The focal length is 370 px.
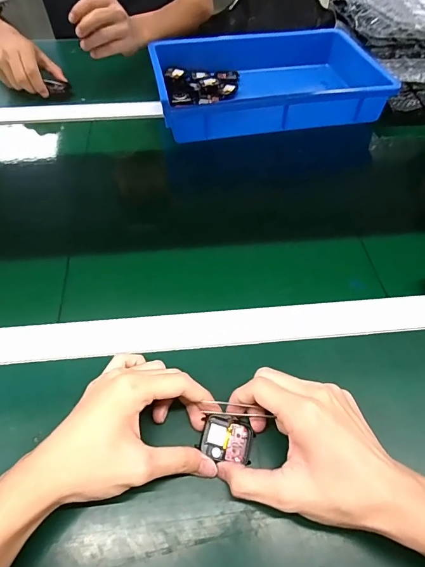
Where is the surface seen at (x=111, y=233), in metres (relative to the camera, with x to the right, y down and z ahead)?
(-0.393, -0.194, 1.456)

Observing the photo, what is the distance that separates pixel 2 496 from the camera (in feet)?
0.839

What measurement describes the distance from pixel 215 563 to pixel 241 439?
0.090 meters

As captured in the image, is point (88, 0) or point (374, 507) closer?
point (374, 507)

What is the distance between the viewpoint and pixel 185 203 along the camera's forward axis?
941 mm

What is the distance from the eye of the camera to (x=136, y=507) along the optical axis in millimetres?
301

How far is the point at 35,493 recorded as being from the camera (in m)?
0.258

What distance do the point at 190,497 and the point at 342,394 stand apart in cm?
15.0

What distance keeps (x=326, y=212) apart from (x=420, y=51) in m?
0.331

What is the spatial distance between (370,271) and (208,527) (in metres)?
0.324

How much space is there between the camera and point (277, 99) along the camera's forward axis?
22.47 inches

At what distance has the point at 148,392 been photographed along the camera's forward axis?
0.960ft

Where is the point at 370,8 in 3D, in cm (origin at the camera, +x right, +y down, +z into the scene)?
(30.1, -52.5, 71.2)

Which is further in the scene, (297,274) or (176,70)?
(176,70)

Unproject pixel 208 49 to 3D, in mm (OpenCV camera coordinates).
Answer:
(-8, -434, 690)

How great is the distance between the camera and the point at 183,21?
2.510ft

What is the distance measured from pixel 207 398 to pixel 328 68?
2.345ft

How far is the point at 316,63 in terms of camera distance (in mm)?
754

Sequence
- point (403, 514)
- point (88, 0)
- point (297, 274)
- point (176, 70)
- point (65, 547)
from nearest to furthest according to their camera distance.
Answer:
point (403, 514) < point (65, 547) < point (297, 274) < point (88, 0) < point (176, 70)

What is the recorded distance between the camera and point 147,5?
0.824 meters

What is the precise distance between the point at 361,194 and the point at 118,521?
0.695m

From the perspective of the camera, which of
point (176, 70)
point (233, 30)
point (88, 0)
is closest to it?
point (88, 0)

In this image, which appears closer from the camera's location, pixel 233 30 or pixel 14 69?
pixel 14 69
